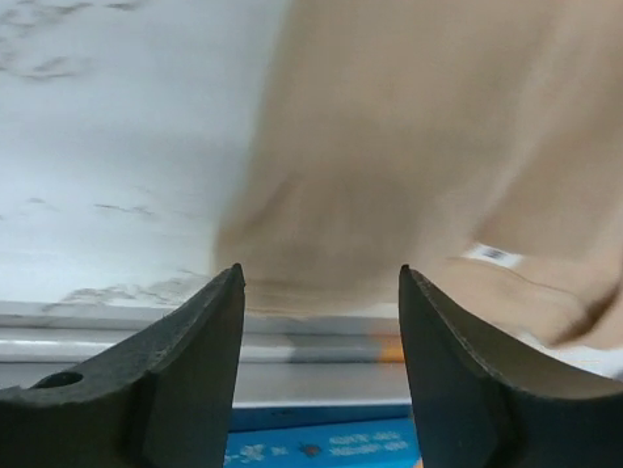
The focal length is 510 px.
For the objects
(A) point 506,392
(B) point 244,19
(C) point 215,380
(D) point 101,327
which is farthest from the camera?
(D) point 101,327

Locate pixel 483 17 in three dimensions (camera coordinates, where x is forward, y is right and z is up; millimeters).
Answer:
(146, 51, 64)

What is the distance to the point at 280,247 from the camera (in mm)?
200

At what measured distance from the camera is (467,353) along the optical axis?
87 millimetres

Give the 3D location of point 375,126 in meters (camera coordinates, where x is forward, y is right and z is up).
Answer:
(0.167, 0.021, 0.036)

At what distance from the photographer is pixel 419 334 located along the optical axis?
0.121 m

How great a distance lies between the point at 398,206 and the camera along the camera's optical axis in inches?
7.65

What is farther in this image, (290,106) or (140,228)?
(140,228)

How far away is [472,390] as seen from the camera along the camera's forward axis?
77 millimetres

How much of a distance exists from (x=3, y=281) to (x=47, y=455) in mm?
164

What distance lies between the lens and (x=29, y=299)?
200 millimetres

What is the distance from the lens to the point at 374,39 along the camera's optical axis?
0.146 metres

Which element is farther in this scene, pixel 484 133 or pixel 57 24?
pixel 484 133

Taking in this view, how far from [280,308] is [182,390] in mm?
137

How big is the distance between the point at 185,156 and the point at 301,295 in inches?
3.33

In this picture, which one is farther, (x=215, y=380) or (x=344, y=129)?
(x=344, y=129)

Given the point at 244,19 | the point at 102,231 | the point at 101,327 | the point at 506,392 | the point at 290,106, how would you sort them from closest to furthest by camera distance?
the point at 506,392 → the point at 244,19 → the point at 290,106 → the point at 102,231 → the point at 101,327

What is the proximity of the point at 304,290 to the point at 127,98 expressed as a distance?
0.108 meters

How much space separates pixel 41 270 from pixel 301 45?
126 millimetres

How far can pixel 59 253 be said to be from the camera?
0.610 feet

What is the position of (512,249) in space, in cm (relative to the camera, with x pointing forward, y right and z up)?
(22.3, 8.8, -0.7)

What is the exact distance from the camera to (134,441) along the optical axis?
0.068 m
